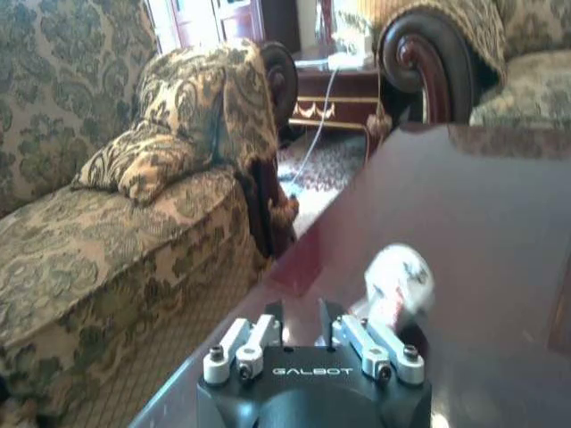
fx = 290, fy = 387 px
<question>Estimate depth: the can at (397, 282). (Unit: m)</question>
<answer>About 0.248 m</answer>
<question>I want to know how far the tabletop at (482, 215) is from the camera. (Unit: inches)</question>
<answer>About 14.8 in</answer>
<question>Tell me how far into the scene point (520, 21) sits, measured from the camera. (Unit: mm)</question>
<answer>About 1203 mm</answer>
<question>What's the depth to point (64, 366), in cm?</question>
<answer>About 51.0 cm</answer>
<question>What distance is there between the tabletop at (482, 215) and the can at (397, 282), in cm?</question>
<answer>About 20.9 cm</answer>
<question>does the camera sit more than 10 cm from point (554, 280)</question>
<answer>Yes</answer>
